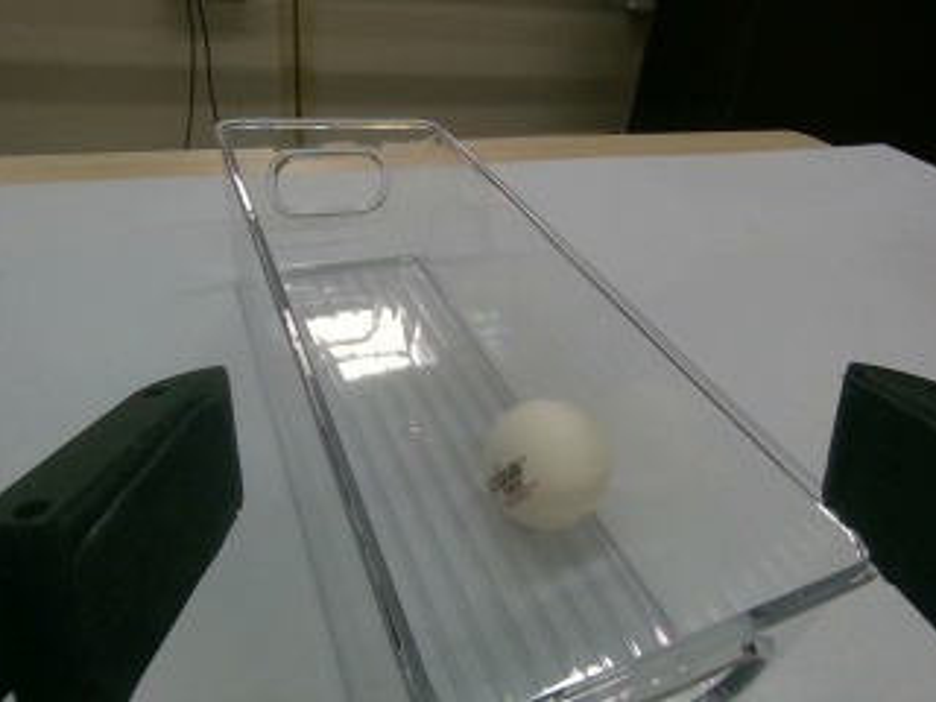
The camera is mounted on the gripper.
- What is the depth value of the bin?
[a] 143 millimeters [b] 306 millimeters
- [b] 306 millimeters
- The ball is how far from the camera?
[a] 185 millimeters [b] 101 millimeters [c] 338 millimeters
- [a] 185 millimeters
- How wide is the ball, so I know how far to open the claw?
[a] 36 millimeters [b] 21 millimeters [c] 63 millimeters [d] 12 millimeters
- [a] 36 millimeters
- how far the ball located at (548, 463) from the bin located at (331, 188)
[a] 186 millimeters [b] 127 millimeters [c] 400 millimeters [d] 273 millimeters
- [a] 186 millimeters
